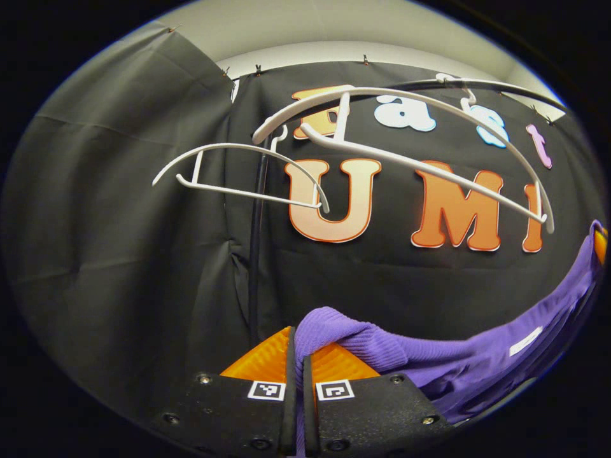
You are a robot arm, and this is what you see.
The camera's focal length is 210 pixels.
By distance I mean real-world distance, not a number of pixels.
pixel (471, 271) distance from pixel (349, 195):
531 mm
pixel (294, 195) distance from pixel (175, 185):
404 mm
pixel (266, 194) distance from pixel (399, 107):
634 mm
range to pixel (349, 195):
634 mm
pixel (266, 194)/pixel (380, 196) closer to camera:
pixel (380, 196)
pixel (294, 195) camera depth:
683 mm
